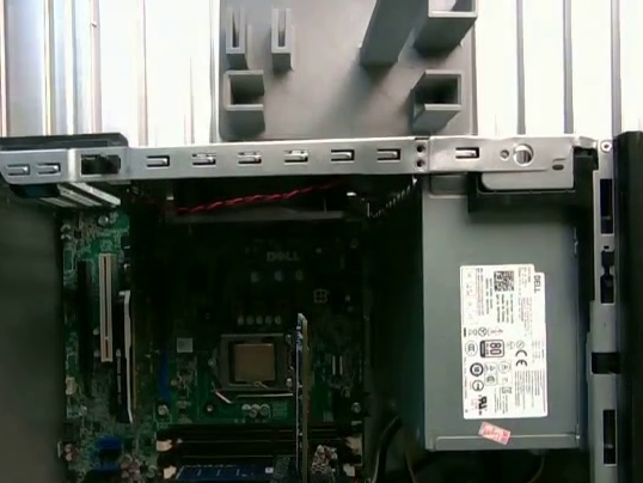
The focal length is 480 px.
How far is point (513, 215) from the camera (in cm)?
23.6
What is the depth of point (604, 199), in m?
0.228
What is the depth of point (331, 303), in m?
0.381
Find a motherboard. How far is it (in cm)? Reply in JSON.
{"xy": [187, 401], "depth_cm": 38.5}
